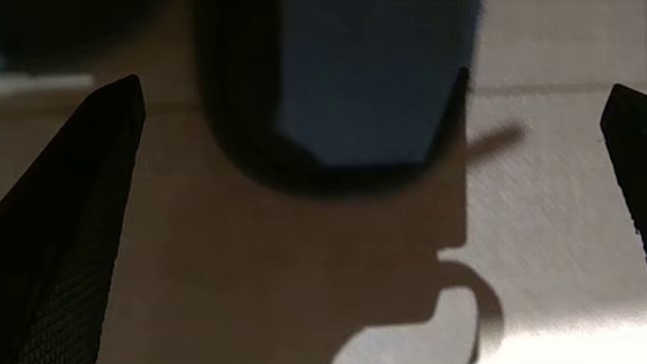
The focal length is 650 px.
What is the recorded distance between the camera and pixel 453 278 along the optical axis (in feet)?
0.636

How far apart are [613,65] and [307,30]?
9.7 cm

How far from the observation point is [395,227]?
7.44 inches

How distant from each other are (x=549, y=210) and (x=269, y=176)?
86 millimetres

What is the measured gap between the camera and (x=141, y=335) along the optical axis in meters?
0.177

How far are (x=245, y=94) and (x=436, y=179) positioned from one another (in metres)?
0.061

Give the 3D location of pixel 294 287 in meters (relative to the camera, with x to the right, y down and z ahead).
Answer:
(-0.009, 0.029, 0.184)

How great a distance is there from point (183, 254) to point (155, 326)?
2.0 centimetres

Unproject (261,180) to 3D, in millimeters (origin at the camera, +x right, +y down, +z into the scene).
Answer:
(-18, -1, 179)

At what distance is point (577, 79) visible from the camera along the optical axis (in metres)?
0.195

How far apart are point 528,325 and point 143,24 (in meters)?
0.142

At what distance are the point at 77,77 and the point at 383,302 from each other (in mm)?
104

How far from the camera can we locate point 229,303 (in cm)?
18.1

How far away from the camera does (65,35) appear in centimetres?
16.6

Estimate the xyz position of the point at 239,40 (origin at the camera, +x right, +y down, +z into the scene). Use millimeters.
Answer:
(-23, -38, 173)

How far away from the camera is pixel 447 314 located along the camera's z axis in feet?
0.638

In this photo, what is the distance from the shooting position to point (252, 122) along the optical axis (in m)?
0.177

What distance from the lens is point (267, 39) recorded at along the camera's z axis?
174 millimetres
